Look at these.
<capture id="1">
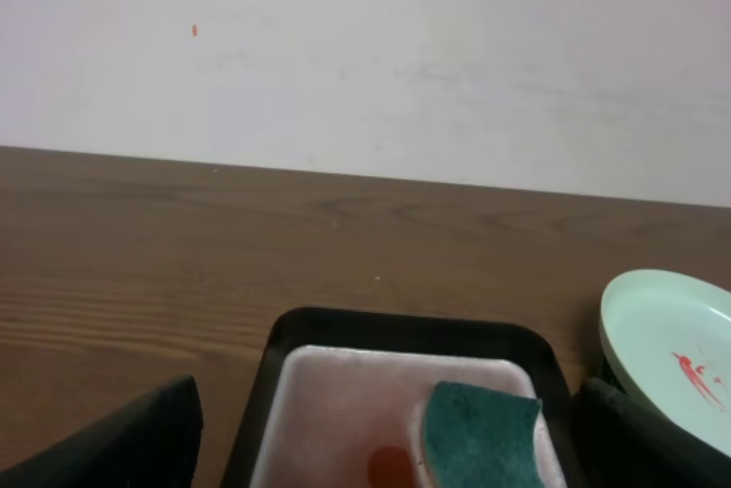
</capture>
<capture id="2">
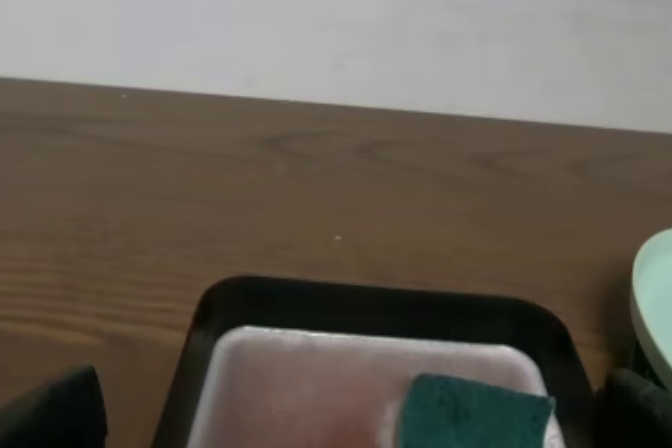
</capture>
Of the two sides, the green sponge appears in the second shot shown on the right.
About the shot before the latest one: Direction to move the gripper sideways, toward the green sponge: right.
